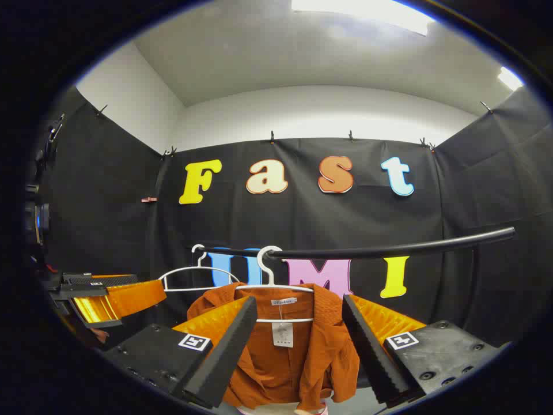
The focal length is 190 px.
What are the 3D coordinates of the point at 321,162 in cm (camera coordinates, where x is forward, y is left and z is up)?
(104.0, -25.9, 30.2)

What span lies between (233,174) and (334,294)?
0.93 m

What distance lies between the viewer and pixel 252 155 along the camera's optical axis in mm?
1110

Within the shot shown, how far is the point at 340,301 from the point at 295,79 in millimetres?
2487

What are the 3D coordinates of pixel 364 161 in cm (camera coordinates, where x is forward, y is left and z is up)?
(101.4, -53.4, 33.1)

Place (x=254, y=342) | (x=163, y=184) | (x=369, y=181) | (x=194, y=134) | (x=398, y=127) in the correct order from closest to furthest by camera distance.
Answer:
(x=254, y=342), (x=369, y=181), (x=163, y=184), (x=398, y=127), (x=194, y=134)

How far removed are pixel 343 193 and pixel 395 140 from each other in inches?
27.68

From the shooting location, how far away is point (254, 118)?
1.74m

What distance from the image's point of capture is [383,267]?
0.78m

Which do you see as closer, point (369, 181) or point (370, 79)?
point (369, 181)

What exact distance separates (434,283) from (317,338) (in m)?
0.93

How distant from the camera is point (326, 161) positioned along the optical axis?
3.409ft

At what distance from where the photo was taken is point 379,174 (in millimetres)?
969

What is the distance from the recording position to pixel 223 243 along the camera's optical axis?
954 mm

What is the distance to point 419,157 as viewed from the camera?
98.2 centimetres

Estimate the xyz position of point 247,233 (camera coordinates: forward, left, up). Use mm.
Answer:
(950, 154, -151)

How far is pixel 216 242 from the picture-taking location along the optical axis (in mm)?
960

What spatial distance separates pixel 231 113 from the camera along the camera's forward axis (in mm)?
1819

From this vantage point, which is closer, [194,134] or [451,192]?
[451,192]

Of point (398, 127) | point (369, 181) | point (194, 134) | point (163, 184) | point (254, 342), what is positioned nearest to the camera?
point (254, 342)

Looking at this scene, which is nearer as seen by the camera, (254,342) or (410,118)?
(254,342)

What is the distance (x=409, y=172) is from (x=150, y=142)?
2.35 m

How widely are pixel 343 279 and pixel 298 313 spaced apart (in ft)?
1.78
